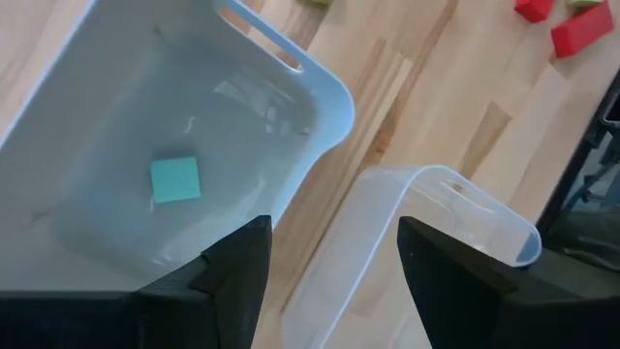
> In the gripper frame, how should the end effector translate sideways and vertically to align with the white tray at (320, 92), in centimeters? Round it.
Move the gripper 1 cm left and 4 cm up.
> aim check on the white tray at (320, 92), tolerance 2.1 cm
no
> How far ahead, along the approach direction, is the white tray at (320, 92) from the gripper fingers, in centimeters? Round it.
Looks like 11 cm.
